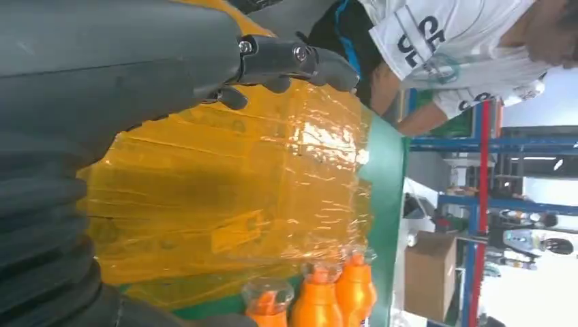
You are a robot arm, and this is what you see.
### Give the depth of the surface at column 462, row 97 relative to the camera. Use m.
About 0.919 m.

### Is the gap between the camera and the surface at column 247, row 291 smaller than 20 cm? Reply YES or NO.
NO.

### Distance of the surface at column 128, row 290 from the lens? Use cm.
About 24.5 cm.

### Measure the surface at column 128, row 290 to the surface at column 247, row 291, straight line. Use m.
About 0.141 m.

